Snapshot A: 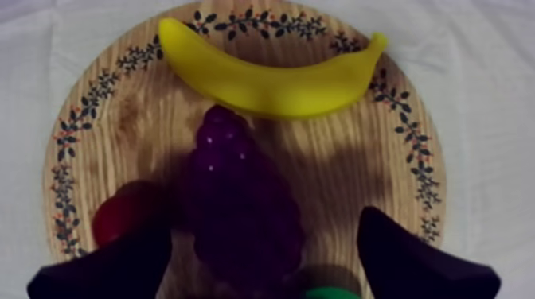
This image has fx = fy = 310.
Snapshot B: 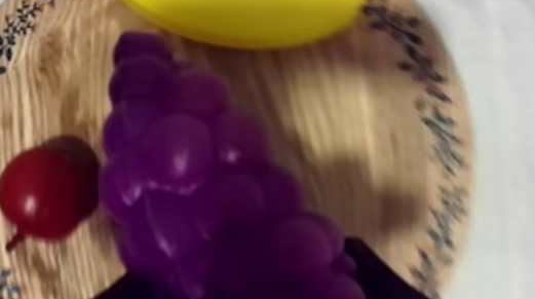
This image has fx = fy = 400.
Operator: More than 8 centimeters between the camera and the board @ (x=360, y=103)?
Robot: Yes.
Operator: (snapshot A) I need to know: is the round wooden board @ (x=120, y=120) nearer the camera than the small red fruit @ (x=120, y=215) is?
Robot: No.
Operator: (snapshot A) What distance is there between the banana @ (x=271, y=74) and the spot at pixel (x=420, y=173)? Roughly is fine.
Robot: I'd say 13 centimeters.
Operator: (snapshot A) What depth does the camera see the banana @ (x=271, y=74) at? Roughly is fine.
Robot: That's 17 centimeters.
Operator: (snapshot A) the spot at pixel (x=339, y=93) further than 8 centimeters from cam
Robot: Yes.
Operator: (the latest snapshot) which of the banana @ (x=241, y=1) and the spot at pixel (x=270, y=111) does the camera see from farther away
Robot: Looks like the spot at pixel (x=270, y=111).
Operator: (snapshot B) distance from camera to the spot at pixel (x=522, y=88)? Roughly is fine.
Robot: Approximately 21 centimeters.
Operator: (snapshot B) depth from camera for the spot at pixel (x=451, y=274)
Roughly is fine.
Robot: Looks like 20 centimeters.
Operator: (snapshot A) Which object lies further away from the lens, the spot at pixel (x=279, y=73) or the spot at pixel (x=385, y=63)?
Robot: The spot at pixel (x=385, y=63) sits farther back.
